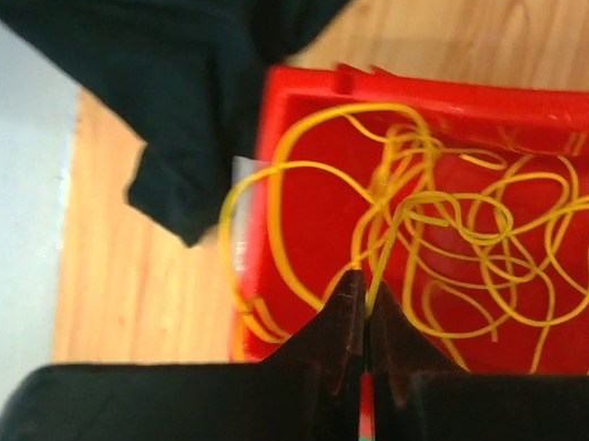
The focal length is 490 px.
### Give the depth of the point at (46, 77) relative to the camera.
406 mm.

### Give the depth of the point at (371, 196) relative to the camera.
211 mm.

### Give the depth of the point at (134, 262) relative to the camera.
385 mm.

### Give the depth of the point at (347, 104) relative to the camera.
168 mm.

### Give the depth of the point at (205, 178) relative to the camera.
256 mm.

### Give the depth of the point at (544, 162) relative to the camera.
179 mm.

